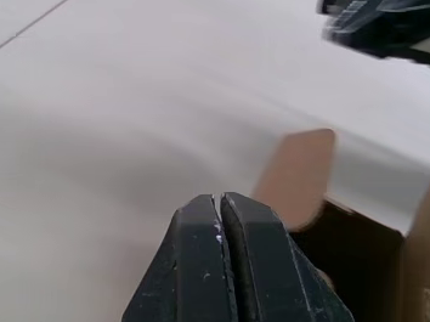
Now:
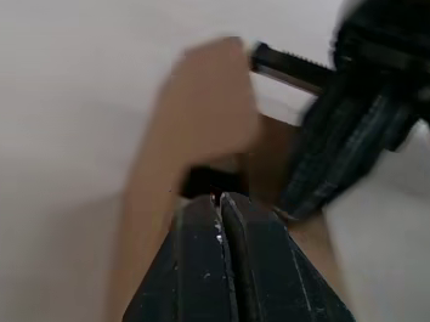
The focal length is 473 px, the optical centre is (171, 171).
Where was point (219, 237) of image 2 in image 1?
on the gripper
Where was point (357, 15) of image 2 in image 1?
moved
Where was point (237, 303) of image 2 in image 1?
on the gripper
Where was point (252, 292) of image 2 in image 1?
on the gripper
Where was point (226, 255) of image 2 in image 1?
on the gripper
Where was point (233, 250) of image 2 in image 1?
on the gripper
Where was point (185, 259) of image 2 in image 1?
on the gripper
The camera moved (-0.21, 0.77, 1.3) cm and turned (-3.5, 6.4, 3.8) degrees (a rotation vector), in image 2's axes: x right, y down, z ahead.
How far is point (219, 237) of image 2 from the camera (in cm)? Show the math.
In image 1: it moves with the camera, so can't triangulate
Depth by eye ≈ 7.3 cm
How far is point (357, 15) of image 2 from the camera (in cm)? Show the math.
In image 1: it moved, so can't triangulate
Depth by eye ≈ 17.9 cm
